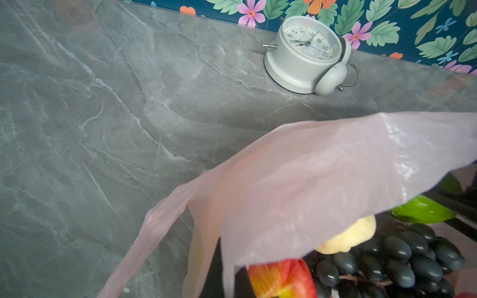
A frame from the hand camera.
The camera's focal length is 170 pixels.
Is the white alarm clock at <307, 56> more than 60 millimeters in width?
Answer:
yes
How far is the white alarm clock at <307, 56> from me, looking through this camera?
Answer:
The camera is 239 millimeters from the white alarm clock at <307, 56>.
